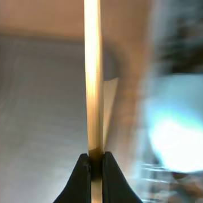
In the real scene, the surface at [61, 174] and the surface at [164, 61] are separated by 26 cm, point to point.
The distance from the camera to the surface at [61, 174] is 31 cm.
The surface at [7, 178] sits 33 cm from the camera.
